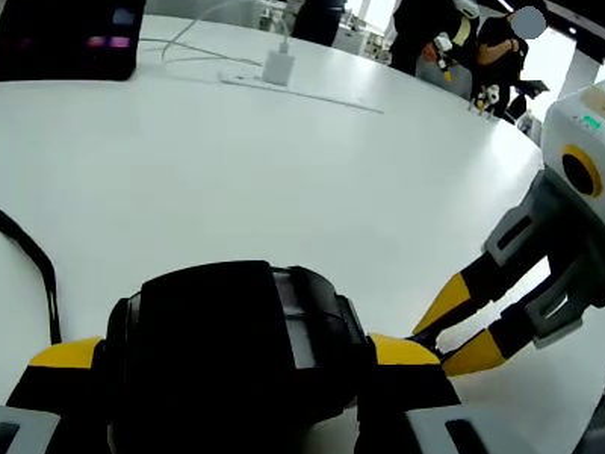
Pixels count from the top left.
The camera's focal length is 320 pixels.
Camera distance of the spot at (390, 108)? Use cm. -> Approx. 61.2 cm.
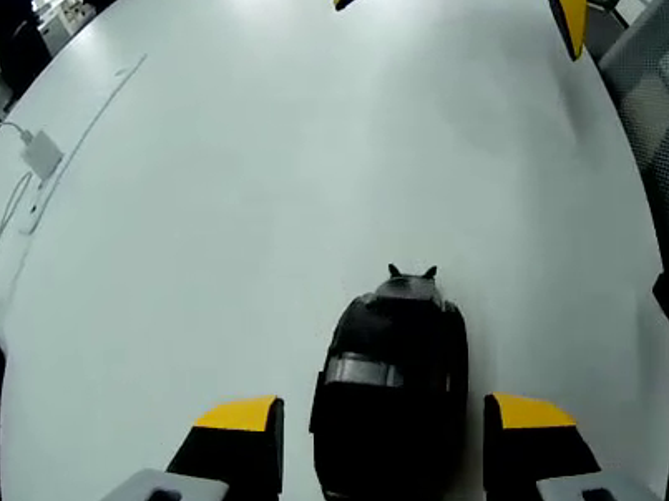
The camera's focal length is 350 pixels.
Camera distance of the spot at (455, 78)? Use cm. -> Approx. 25.8 cm.
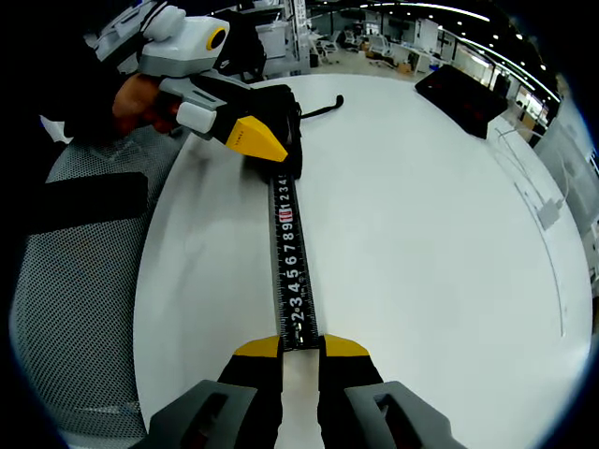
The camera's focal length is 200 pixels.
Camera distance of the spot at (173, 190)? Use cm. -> Approx. 20.7 cm.
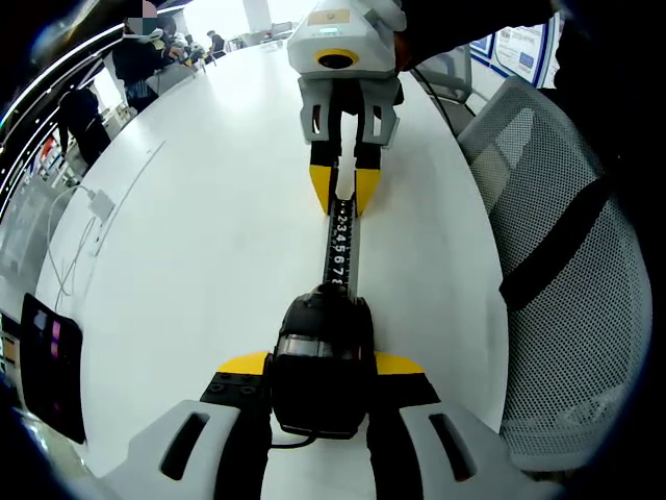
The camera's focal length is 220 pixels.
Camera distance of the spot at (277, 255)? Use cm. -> Approx. 19.9 cm.
